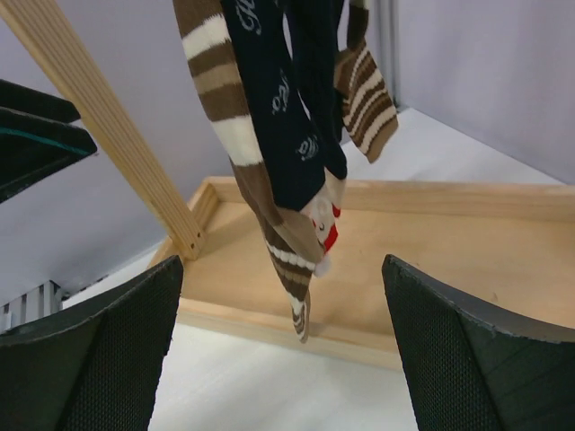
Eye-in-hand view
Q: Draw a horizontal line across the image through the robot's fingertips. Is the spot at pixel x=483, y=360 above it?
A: No
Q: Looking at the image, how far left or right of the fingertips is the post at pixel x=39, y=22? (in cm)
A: Left: 21.4 centimetres
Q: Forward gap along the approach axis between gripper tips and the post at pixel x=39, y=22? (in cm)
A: Around 25.0 centimetres
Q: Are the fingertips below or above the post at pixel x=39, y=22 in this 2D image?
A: Below
